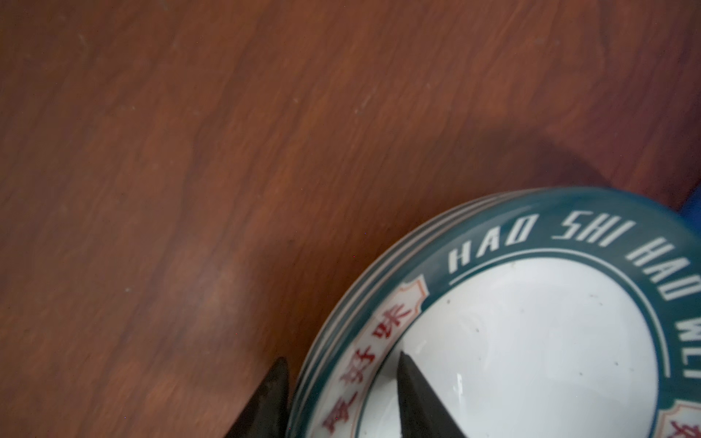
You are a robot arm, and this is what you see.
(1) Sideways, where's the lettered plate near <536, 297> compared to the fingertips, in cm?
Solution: right: 8.1 cm
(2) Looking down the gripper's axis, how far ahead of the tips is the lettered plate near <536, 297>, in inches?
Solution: 0.7 in
